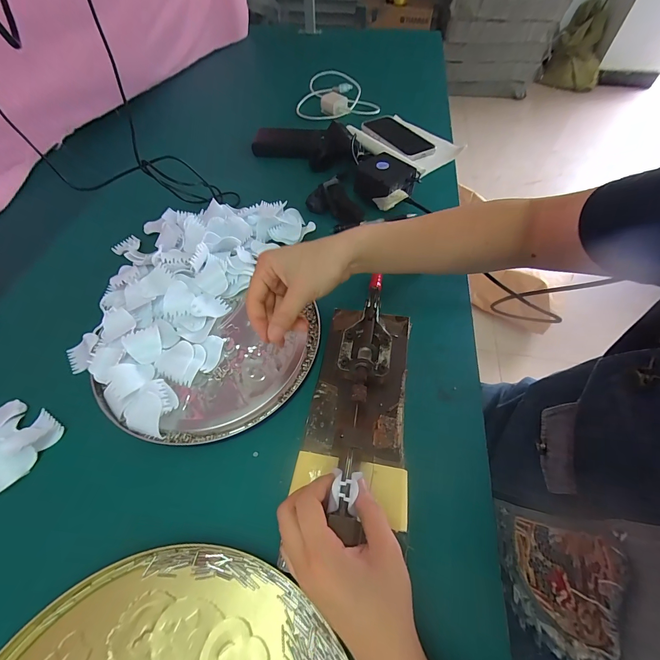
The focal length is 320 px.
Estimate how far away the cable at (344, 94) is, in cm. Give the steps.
Endpoints: (296, 114), (378, 106)
Real size: about 20.4 cm
Size in the image = sqrt((378 - 296)^2 + (114 - 106)^2) = 82 px
Depth = focal length * real size / size in the image = 320 * 20.4 / 82 = 79.6 cm
